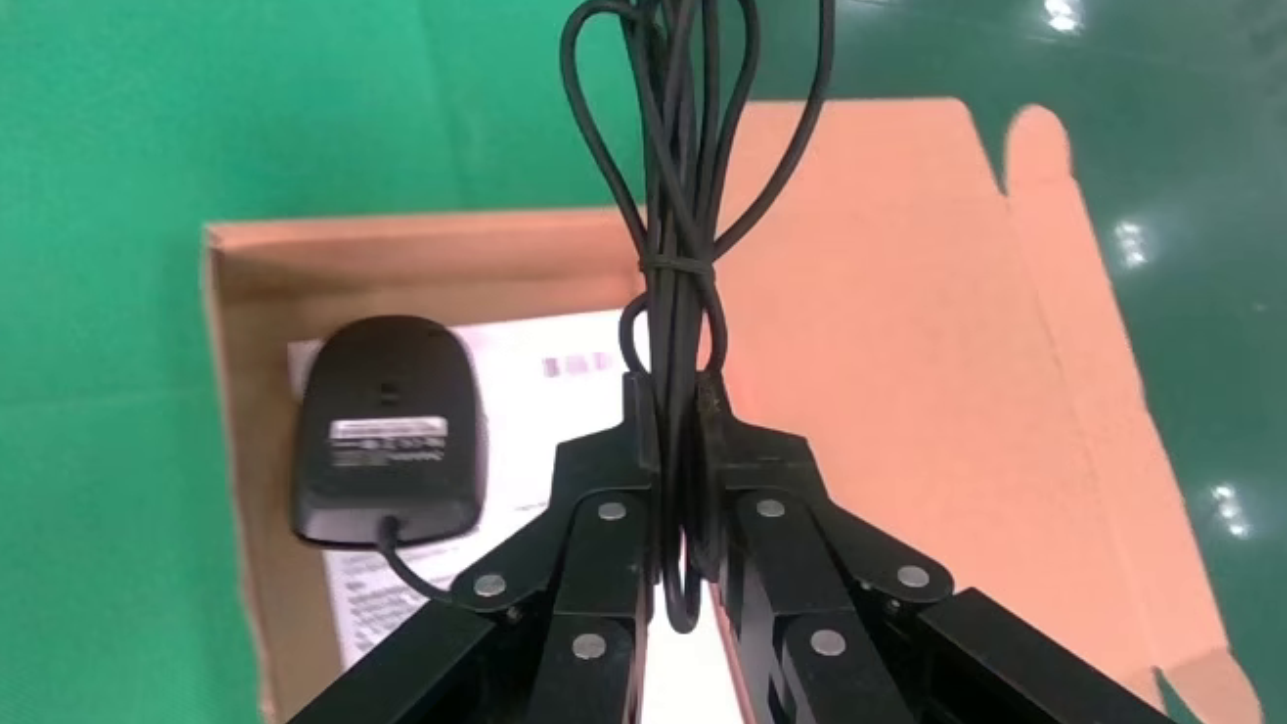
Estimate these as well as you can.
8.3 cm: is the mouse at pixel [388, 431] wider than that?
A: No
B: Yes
A
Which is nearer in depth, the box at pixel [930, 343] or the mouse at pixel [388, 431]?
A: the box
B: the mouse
B
